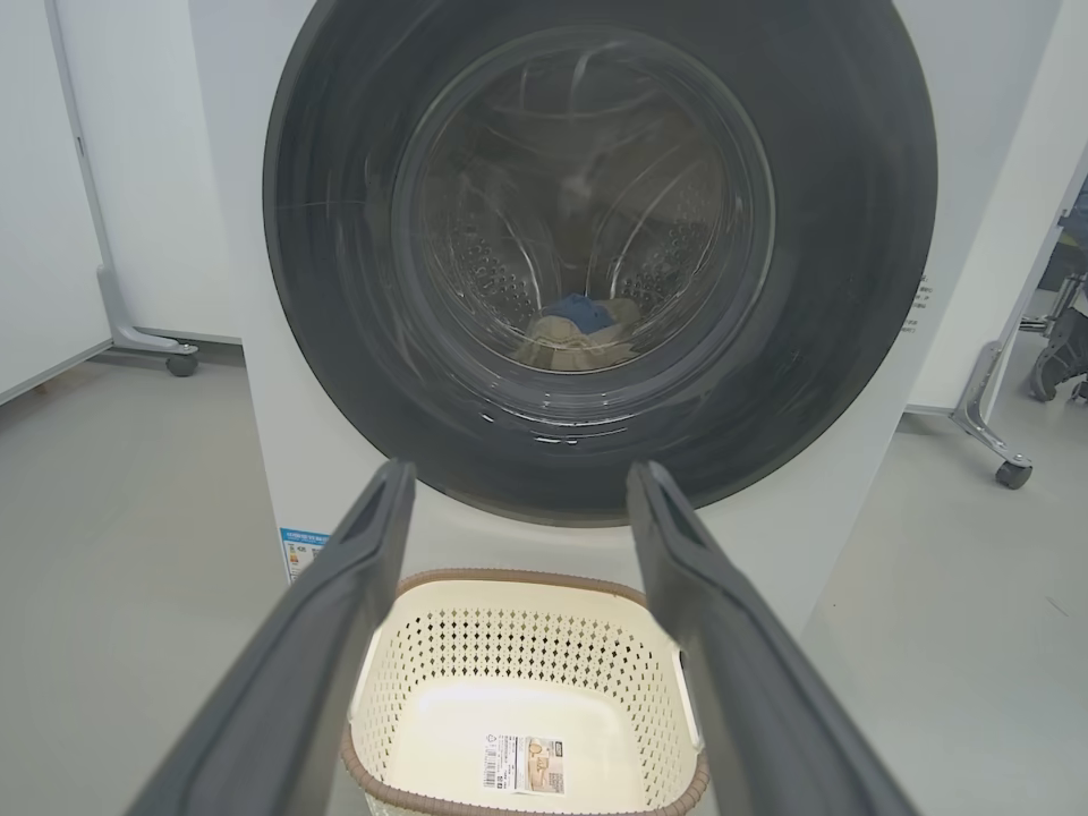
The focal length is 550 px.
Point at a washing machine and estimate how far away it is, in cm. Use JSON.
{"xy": [738, 162], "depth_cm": 40.2}
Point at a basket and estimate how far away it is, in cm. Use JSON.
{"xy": [521, 715], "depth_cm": 56.3}
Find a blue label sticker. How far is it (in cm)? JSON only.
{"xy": [295, 540], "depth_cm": 60.3}
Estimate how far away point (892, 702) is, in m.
0.60
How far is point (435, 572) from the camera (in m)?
0.55
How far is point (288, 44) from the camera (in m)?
0.38
